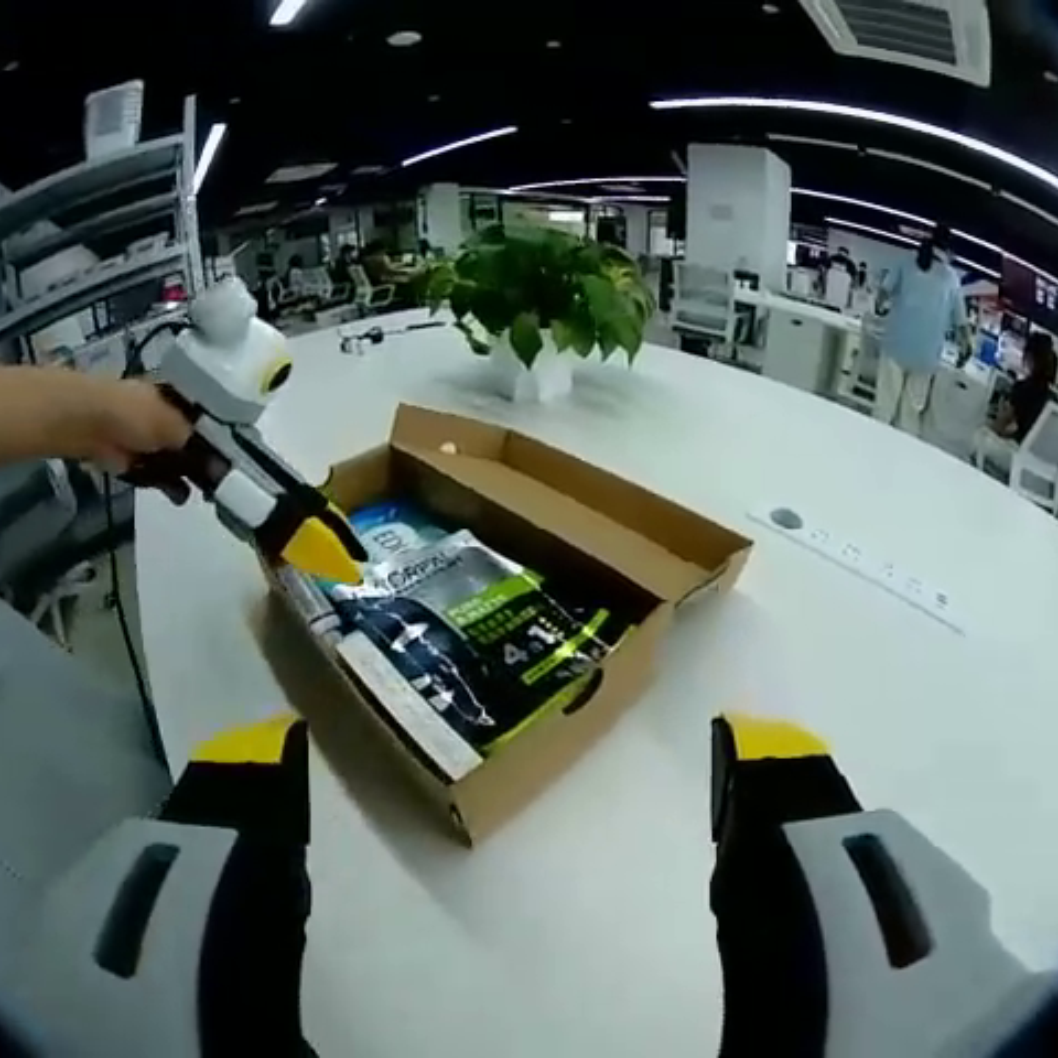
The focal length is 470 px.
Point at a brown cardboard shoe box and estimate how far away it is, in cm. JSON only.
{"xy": [620, 519], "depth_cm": 42.7}
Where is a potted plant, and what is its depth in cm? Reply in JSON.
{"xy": [536, 296], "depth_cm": 60.4}
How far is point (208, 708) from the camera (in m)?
0.274
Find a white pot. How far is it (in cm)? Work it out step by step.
Location: (521, 384)
Endpoints: (490, 368), (574, 368)
Size in pixels = 574 - 490 = 84 px
Actual size ≈ 14.0 cm
Depth = focal length × actual size / size in pixels = 470 × 14.0 / 84 = 78.3 cm
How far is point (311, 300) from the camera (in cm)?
515.8
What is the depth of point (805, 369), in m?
2.465
